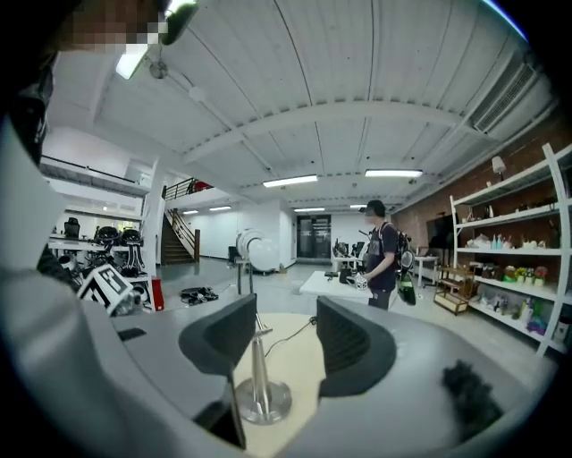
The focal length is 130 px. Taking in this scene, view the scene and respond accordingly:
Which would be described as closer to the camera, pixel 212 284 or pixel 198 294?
pixel 198 294

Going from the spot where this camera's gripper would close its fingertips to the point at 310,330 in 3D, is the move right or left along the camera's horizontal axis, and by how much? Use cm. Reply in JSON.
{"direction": "right", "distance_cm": 11.7}

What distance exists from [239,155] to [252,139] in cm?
59.5

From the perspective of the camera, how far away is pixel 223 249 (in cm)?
508.8

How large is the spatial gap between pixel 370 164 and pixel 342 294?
2.985m

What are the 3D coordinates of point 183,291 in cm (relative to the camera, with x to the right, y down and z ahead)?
(-209.2, 122.2, 215.0)

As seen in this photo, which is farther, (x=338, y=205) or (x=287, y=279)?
(x=338, y=205)

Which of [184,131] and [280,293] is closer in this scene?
[184,131]

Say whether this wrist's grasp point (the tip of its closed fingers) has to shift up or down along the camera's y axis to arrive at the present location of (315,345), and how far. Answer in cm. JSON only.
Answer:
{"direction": "down", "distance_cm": 43.1}

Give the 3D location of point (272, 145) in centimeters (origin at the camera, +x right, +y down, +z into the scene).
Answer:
(-29.4, -156.7, 222.6)

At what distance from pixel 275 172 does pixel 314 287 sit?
9.137 ft

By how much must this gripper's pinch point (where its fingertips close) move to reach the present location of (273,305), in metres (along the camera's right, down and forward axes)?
(-0.257, 1.351, 2.195)

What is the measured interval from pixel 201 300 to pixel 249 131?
2929mm

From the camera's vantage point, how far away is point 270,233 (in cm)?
491.4

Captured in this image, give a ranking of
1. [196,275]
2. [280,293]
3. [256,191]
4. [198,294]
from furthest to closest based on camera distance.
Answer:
[256,191], [196,275], [280,293], [198,294]

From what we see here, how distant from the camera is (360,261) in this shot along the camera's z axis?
352.6 centimetres

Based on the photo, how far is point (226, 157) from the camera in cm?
254.4

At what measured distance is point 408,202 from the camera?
4051mm

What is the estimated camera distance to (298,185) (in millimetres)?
4027

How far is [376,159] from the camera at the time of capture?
2415 mm

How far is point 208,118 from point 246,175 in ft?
6.604

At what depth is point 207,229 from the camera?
17.092 ft

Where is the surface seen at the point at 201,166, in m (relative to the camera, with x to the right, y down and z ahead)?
(-2.103, -1.541, 2.753)

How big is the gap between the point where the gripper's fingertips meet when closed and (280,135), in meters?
2.492

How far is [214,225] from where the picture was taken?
5.173 meters

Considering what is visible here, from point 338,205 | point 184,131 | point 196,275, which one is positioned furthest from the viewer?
point 338,205

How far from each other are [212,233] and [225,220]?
832 millimetres
